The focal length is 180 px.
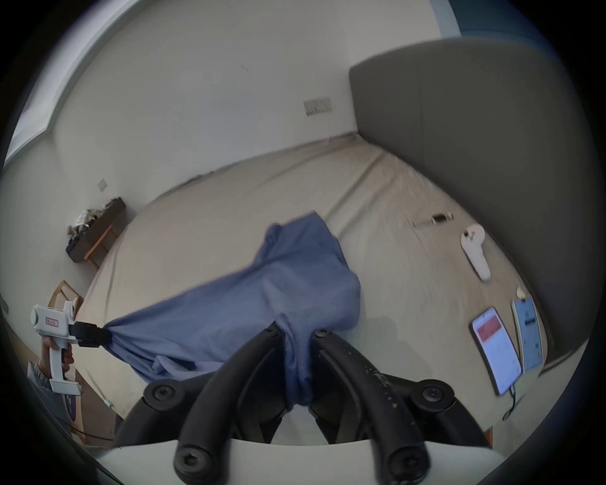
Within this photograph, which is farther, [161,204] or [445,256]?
[161,204]

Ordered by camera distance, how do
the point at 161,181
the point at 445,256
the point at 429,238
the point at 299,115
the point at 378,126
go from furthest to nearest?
the point at 161,181, the point at 299,115, the point at 378,126, the point at 429,238, the point at 445,256

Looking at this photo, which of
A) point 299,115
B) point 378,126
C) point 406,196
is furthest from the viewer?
point 299,115

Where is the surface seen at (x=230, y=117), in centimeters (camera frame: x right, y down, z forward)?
(-49.7, -85.5, 96.7)

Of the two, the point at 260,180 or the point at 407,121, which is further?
the point at 260,180

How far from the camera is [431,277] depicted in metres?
0.283

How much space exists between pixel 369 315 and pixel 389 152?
0.790m

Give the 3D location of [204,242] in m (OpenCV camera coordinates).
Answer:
(-0.326, -0.001, 0.536)

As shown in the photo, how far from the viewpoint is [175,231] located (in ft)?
2.156

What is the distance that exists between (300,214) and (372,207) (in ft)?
0.677

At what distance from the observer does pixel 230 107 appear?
0.914 metres

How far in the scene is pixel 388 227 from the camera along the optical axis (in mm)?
399

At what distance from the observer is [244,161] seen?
1147 mm

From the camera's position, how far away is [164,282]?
0.445 meters

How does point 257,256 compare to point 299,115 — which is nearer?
point 257,256

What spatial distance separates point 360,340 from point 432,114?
62.2cm

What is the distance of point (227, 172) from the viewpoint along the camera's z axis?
3.478 ft

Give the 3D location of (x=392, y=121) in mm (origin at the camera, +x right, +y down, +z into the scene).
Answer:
(382, -521, 591)

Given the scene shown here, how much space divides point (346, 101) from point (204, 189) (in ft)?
3.576

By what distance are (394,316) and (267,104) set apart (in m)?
1.302

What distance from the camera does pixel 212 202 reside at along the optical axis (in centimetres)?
76.3

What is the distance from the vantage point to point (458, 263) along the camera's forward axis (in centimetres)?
28.1

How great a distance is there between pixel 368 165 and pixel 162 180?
1584mm
